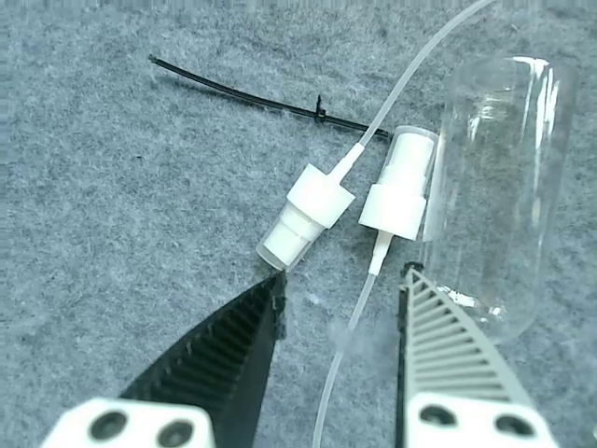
The camera sees the point at [465, 22] at a depth of 172 mm.
The point at [131, 139] has a depth from the camera of 188 mm.
The point at [214, 79] appears at a camera distance of 184 mm.
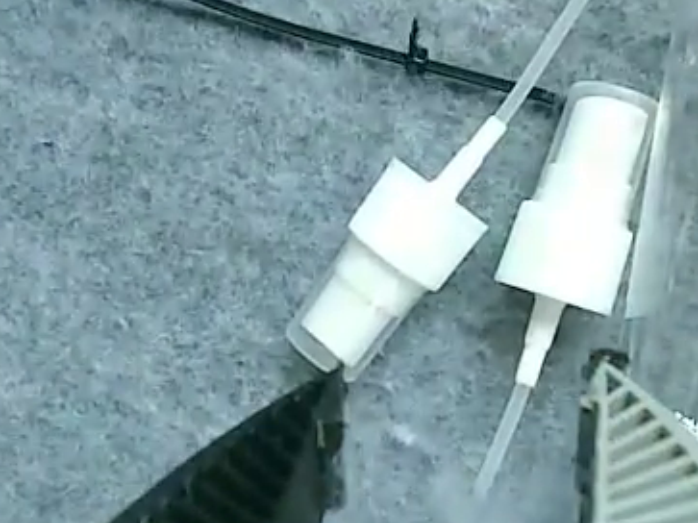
The camera sees the point at [352, 20] at a depth of 183 mm.
The point at [20, 260] has a depth from the camera of 192 mm.
The point at [308, 66] appears at a camera distance of 184 mm.
